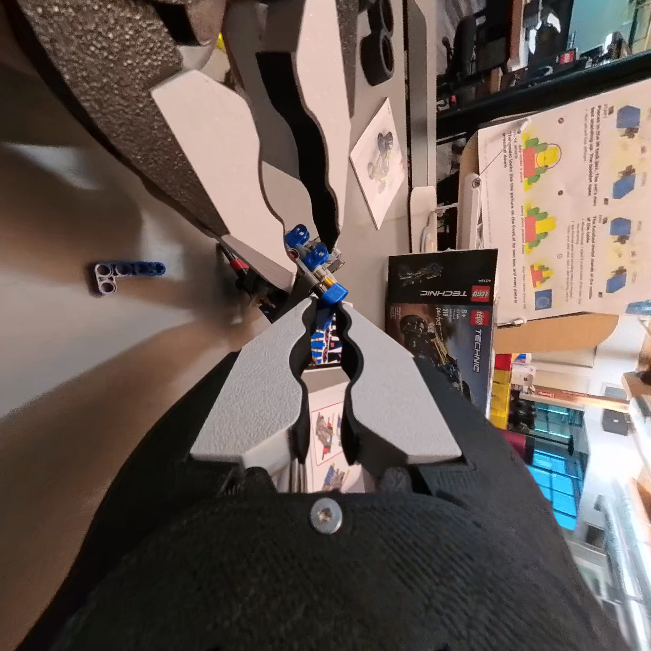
Input: For my depth test, please say which of point (139, 352) and point (213, 161) is the farther object.
Output: point (139, 352)
Input: Now find how far point (638, 351) is from point (213, 161). Report lengths in metres.
Output: 7.578 meters
Input: Based on this photo, what's the distance between point (473, 425) and point (139, 352) (metres)?
Output: 0.163 meters
Input: distance camera point (638, 351)
Report lengths in metres.
Output: 4.991 meters
Input: distance from camera to point (64, 474) (metres)?
Output: 0.130 meters
